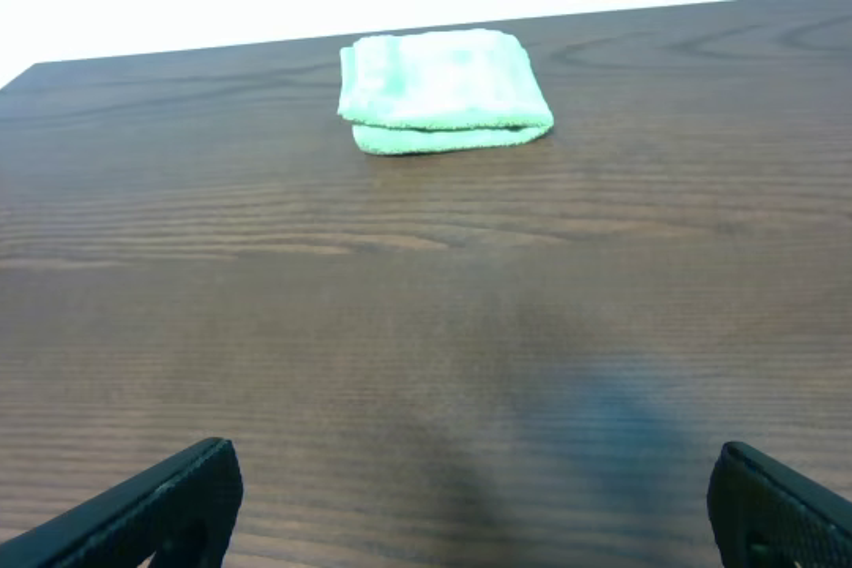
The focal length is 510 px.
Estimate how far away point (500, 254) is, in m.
0.31
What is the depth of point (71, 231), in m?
0.37
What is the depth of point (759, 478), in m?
0.08
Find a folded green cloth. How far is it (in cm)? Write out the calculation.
Location: (442, 92)
Edge pixels: (340, 98), (538, 85)
Size in pixels = sqrt((538 - 340)^2 + (98 - 85)^2) = 198 px
True size: about 14.9 cm
Depth = focal length * true size / size in pixels = 510 * 14.9 / 198 = 38.4 cm
